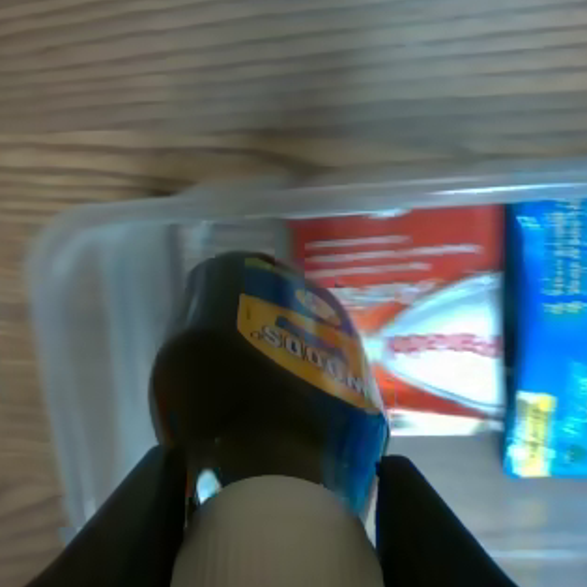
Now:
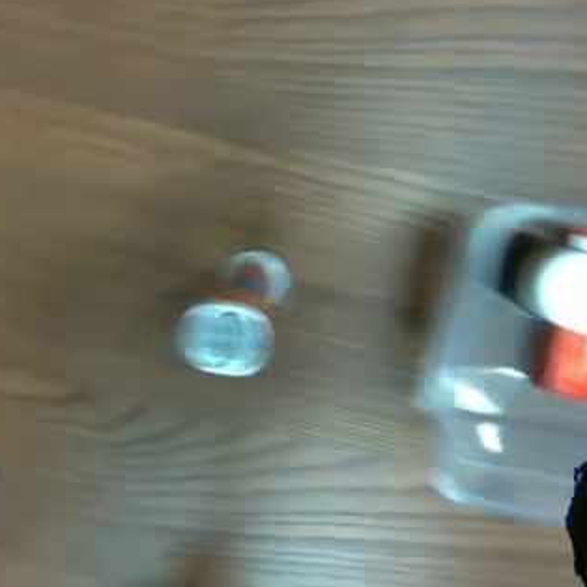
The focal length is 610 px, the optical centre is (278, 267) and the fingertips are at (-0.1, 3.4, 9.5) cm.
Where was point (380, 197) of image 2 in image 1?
[75, 173]
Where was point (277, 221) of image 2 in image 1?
out of view
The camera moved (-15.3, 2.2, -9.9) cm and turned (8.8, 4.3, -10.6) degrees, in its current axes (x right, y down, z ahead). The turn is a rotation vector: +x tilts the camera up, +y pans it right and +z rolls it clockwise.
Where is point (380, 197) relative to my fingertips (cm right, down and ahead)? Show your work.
Same point in image 1: (75, 173)
Lens distortion: small
Without the rotation = (75, 173) rotated by (-8.8, -4.3, 10.6) degrees = (39, 225)
Disparity in x = 39 − 380 = -341 px
Pixels from centre = 39 − 278 = -239 px
Depth = (focal length × move right − pixels from centre × move ahead) / disparity = (610 × (-15.3) − (-239) × (-9.9)) / (-341) = (-9333 − 2366.1) / (-341) = -11699.1 / (-341) = 34.3 cm
Right of the camera = (x − centre x) × depth / focal length = (380 − 278) × 34.3 / 610 = 5.7 cm
Down from the camera = (y − centre y) × depth / focal length = (197 − 267) × 34.3 / 610 = -3.9 cm
From the fingertips = (right, down, depth) − fingertips = (5.7, -3.9, 34.3) − (-0.1, 3.4, 9.5) = (5.8, -7.3, 24.8) cm
Would the fingertips close on that exact spot? no
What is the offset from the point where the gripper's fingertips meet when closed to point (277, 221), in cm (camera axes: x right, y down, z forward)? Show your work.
Same point in image 1: out of view, so can't triangulate
Depth by eye ≈ 34.4 cm
Right of the camera = (x − centre x) × depth / focal length = (277 − 278) × 34.4 / 610 = -0.1 cm
Down from the camera = (y − centre y) × depth / focal length = (221 − 267) × 34.4 / 610 = -2.6 cm
From the fingertips = (right, down, depth) − fingertips = (-0.1, -2.6, 34.4) − (-0.1, 3.4, 9.5) = (0.0, -6.0, 24.9) cm
Would the fingertips close on that exact spot? no
